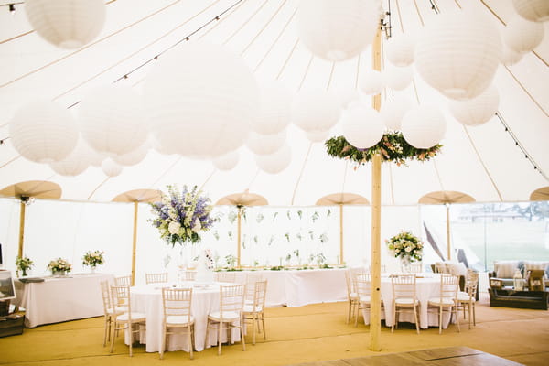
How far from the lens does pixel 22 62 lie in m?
4.30

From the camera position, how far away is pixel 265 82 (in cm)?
282

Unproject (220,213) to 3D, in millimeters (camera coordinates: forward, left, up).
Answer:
(10461, 1483, -835)

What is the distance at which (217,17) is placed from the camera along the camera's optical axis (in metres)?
4.60

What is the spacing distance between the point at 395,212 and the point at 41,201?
896 cm

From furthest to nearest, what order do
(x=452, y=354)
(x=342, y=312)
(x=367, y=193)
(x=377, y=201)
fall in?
(x=367, y=193) > (x=342, y=312) > (x=377, y=201) > (x=452, y=354)

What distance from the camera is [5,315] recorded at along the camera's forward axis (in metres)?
6.16

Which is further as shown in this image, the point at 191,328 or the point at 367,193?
the point at 367,193

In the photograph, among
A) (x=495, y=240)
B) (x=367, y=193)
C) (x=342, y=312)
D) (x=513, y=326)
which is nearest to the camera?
(x=513, y=326)

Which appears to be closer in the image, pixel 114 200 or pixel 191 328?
pixel 191 328

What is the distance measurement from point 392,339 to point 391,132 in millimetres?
3120

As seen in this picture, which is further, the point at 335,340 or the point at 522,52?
the point at 335,340

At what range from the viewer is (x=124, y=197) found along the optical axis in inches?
353

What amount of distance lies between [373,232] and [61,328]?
5.44m

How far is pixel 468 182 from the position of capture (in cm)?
930

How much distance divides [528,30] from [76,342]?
648 cm

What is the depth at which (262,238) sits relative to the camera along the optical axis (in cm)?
1080

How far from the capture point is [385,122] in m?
4.23

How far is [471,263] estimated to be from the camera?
13039 millimetres

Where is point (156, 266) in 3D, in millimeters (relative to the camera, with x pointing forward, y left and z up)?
(9797, 2999, -2136)

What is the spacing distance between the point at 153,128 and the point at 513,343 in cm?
617

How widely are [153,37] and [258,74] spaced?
7.57 ft

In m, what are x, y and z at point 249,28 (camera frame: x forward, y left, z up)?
(5.43, 0.36, 2.18)
